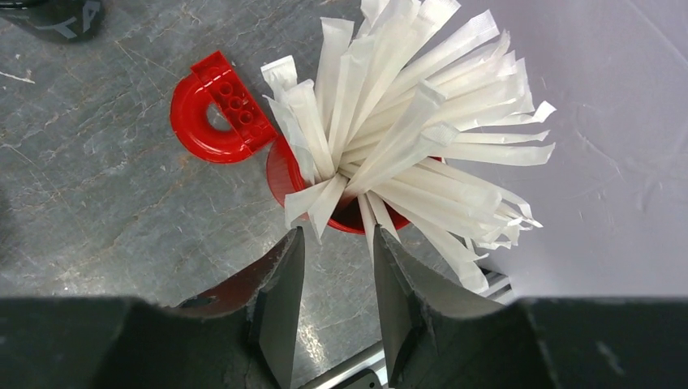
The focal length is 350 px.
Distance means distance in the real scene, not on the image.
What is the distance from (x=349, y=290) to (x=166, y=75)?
288 mm

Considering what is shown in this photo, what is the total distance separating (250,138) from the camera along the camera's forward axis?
340 millimetres

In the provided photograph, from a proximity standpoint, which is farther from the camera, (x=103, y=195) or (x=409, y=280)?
(x=103, y=195)

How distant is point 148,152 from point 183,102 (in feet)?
0.190

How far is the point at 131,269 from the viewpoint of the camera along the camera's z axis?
324mm

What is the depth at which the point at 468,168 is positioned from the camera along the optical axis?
429 mm

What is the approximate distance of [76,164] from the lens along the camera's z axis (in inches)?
12.21

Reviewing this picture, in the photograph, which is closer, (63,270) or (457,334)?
(457,334)

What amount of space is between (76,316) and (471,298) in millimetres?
70

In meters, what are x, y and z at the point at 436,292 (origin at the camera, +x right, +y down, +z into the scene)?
(0.022, 0.022, 0.082)

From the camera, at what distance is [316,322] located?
1.250 ft

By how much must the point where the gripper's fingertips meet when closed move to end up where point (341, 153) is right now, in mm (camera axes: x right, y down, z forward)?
(1, -42, 59)

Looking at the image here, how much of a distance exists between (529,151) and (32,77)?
0.394 metres

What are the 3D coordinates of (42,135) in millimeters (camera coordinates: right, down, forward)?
(-260, -52, 302)

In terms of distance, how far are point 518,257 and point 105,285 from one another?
0.443 metres

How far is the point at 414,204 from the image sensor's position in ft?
0.689

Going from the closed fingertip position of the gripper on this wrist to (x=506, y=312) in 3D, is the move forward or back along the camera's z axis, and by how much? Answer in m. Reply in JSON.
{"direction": "back", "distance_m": 0.113}

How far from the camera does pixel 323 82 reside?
180mm

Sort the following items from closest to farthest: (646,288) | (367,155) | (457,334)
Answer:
(457,334) → (367,155) → (646,288)

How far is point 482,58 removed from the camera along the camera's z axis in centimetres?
18.6

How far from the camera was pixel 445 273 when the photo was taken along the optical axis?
17.02 inches

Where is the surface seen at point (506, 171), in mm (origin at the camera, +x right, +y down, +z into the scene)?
(181, -27, 384)

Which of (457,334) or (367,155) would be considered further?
(367,155)

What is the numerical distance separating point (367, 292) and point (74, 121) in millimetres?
333

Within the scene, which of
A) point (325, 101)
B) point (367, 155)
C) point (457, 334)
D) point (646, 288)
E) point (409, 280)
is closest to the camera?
point (457, 334)

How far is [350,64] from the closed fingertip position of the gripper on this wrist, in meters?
0.077

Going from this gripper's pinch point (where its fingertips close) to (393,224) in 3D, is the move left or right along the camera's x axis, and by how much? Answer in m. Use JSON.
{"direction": "right", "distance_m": 0.036}
